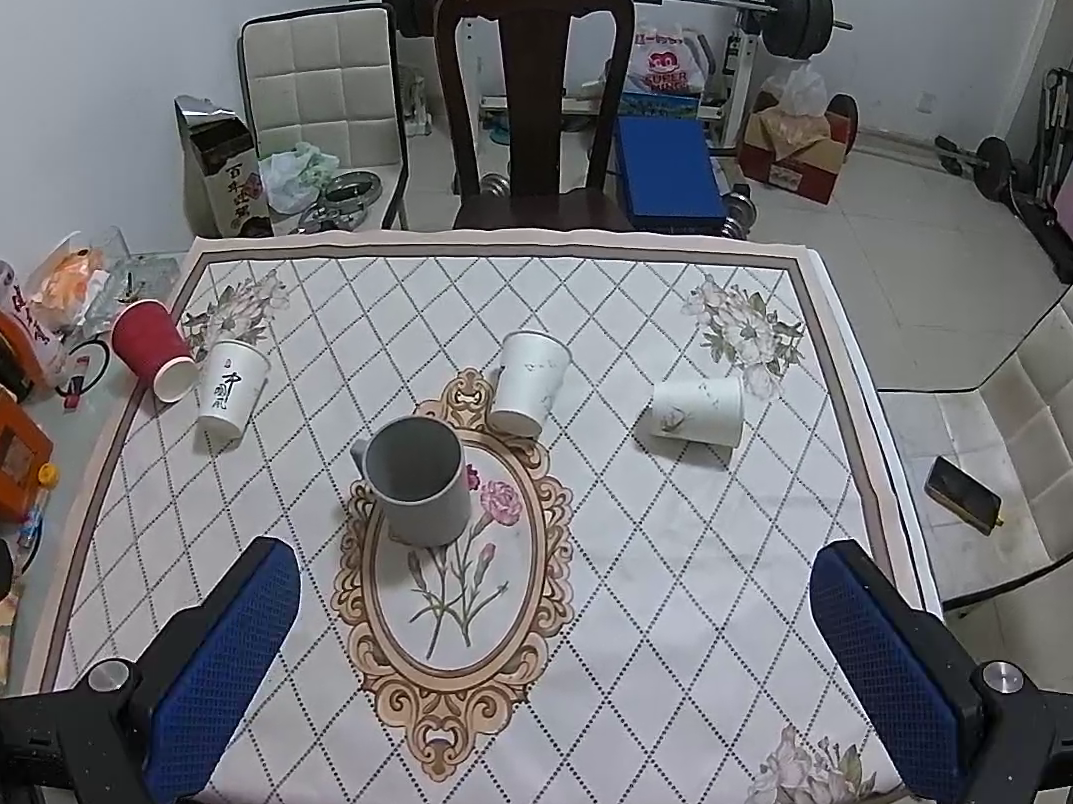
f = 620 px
Q: From the camera's view, which of left or right makes the statement 'the grey mug at [415, 481] lies to the ___ of the red paper cup at [150, 349]' untrue? Format: JSON
A: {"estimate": "left"}
Q: If you traced a finger across the picture starting from its right side, would it hit the grey mug at [415, 481] after the red paper cup at [150, 349]? Format: JSON
A: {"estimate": "no"}
Q: If fog creeps into the image from the top edge, which of the grey mug at [415, 481] or the dark wooden chair at [533, 109] is swallowed first? Format: JSON
A: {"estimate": "the dark wooden chair"}
Q: Scanning this photo from bottom to top, which of the white paper cup at [695, 411] or the dark wooden chair at [533, 109] do you reach last? Format: JSON
A: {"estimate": "the dark wooden chair"}
Q: To stack the white paper cup at [695, 411] on top of the dark wooden chair at [533, 109], which way across the picture must the white paper cup at [695, 411] be moved, right or left? Format: JSON
A: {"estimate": "left"}
